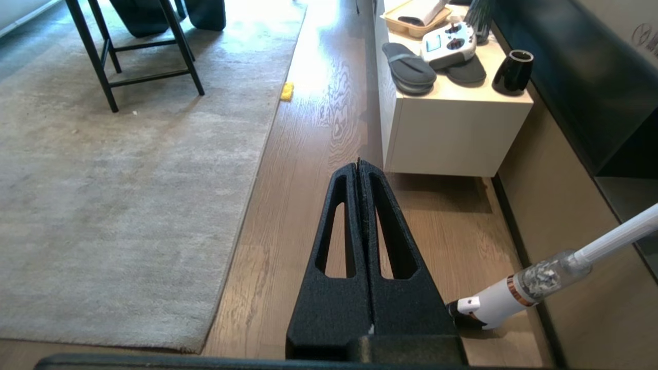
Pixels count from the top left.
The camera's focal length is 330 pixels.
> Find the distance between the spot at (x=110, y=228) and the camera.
Approximately 1093 mm.
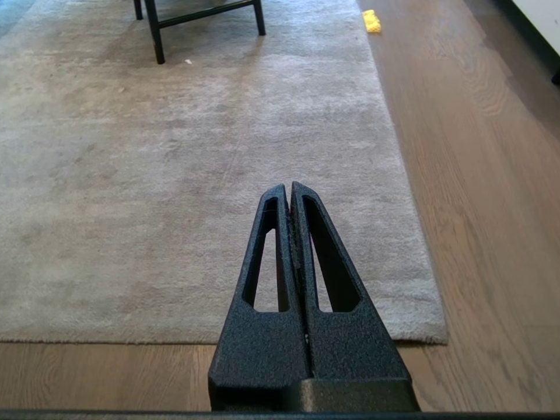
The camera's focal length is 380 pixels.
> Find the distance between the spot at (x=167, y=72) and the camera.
Approximately 1288 mm.
